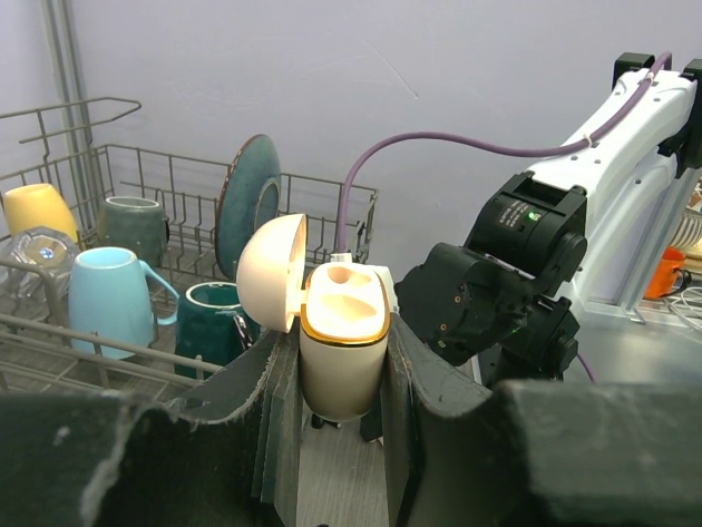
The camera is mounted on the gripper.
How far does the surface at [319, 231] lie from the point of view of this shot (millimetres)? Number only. 784
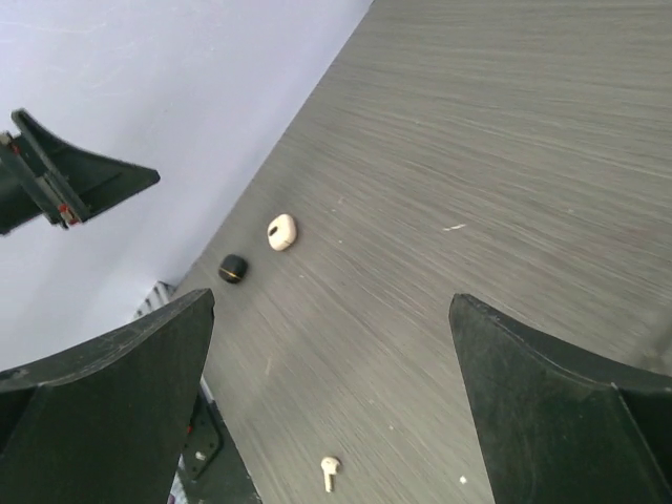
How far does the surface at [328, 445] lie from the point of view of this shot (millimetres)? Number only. 432
